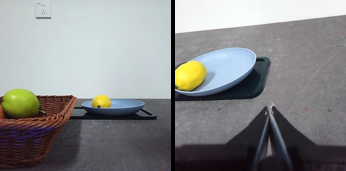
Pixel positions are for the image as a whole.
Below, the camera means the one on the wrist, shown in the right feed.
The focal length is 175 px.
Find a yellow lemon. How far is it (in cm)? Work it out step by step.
Pixel: (188, 75)
Edge pixels: (181, 64), (196, 87)
Apparent size = sqrt((196 - 181)^2 + (87 - 64)^2) = 27 px
True size: about 5.8 cm
Distance from the camera = focal length * true size / apparent size = 175 * 5.8 / 27 = 37.6 cm
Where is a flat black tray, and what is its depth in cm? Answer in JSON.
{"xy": [255, 86], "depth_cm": 36.9}
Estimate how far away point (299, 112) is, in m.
0.298
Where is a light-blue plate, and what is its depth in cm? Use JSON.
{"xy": [229, 65], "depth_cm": 44.5}
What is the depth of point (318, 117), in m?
0.282
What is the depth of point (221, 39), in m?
0.680
